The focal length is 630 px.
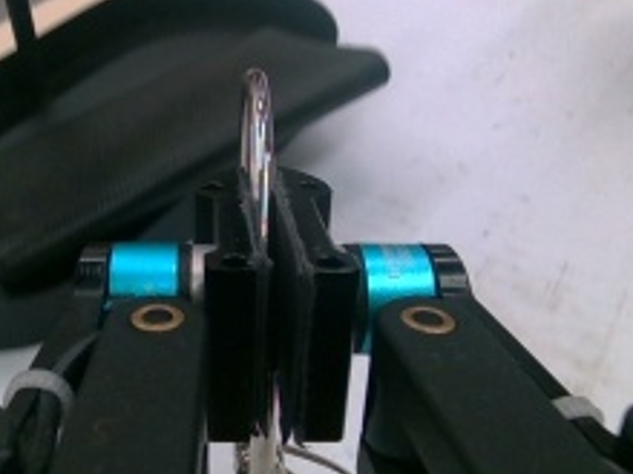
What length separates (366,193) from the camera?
306mm

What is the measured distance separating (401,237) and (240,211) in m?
0.194

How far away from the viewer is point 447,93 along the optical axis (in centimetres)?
37.0

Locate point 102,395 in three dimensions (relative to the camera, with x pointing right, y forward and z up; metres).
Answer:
(-0.021, 0.059, -0.016)

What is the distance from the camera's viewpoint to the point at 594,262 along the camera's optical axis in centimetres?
28.7

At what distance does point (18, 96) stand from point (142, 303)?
308mm

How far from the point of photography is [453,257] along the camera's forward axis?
0.304ft

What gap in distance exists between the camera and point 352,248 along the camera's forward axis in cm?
9.3

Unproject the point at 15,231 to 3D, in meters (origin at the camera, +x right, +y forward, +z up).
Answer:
(-0.113, 0.221, 0.002)

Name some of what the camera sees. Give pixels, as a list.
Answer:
- metal key ring (254, 122)

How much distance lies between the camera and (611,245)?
0.295 meters

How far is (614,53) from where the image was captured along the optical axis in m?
0.409

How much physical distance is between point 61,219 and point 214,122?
77 millimetres

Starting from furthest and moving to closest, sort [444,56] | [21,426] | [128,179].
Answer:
[444,56] → [128,179] → [21,426]

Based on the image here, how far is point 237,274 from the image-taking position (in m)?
0.082

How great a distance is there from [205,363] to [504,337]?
3.7 centimetres

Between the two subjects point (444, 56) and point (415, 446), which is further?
point (444, 56)

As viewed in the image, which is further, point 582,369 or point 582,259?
point 582,259
